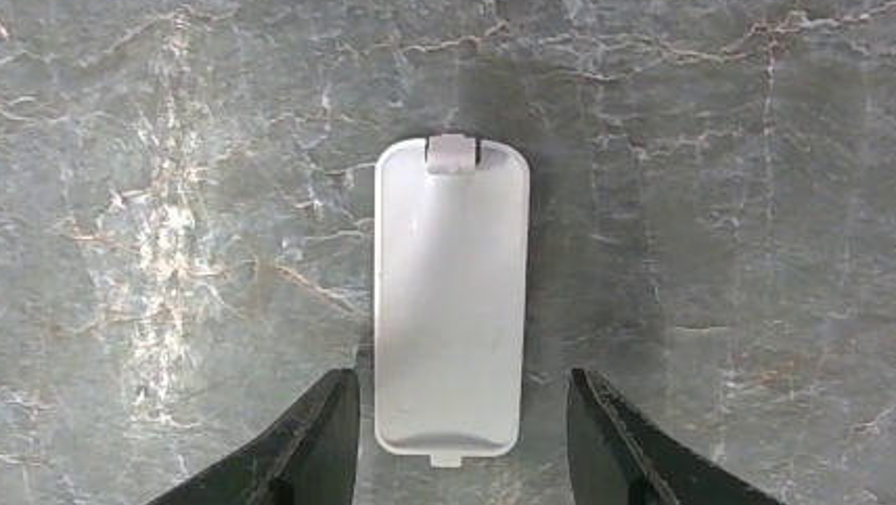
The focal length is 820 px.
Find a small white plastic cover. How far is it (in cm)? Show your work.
Pixel: (455, 193)
Edges: (452, 135), (452, 466)
Size in pixels = 466 - 135 = 331 px
True size ~ 6.5 cm
Depth = focal length * true size / size in pixels = 820 * 6.5 / 331 = 16.1 cm
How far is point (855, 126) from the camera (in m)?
0.145
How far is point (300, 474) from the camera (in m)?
0.097
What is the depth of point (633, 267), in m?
0.152
